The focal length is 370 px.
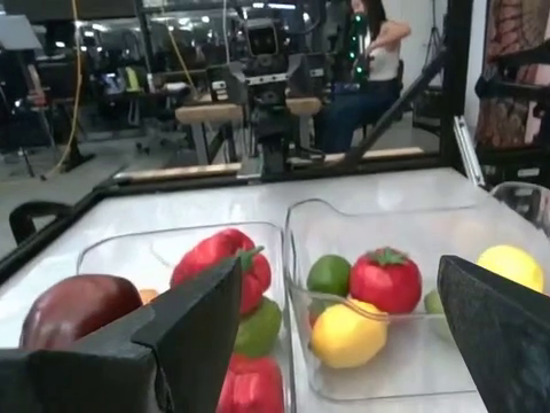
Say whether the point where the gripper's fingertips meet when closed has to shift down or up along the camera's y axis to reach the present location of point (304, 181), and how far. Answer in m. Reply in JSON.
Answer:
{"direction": "up", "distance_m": 0.071}

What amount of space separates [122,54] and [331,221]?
4676 mm

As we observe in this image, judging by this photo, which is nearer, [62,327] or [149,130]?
[62,327]

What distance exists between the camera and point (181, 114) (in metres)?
2.011

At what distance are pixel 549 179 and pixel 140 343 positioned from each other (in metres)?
0.933

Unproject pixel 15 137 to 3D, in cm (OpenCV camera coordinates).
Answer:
(-314.7, -84.5, 476.6)

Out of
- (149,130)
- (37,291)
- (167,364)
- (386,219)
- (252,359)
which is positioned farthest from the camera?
(149,130)

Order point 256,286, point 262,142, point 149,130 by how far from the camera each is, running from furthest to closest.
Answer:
1. point 149,130
2. point 262,142
3. point 256,286

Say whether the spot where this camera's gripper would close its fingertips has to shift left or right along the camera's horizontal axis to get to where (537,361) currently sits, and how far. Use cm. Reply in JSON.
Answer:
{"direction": "right", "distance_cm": 2.8}

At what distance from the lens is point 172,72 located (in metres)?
4.482

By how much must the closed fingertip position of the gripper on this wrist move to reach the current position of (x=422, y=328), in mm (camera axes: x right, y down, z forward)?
(84, 65, 142)

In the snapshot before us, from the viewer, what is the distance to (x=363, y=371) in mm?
273

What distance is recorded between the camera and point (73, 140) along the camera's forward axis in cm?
478.2

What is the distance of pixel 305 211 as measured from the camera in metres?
0.380

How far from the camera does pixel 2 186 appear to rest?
13.415ft

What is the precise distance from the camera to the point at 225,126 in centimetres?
229.4

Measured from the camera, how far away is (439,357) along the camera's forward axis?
26.1 cm

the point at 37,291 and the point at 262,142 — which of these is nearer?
the point at 37,291

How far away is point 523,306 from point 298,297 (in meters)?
0.198

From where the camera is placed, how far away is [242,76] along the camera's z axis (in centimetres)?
55.7

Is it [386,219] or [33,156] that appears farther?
[33,156]

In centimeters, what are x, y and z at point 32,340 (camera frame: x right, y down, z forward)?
(-13.4, 7.4, 21.5)

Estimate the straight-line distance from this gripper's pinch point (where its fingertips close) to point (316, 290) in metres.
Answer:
0.263

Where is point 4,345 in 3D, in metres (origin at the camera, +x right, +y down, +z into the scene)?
(-0.271, 0.140, 0.391)

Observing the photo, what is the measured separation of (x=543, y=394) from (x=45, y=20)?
5.406 metres

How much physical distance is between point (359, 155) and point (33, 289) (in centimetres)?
58.5

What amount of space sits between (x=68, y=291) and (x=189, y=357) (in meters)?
0.197
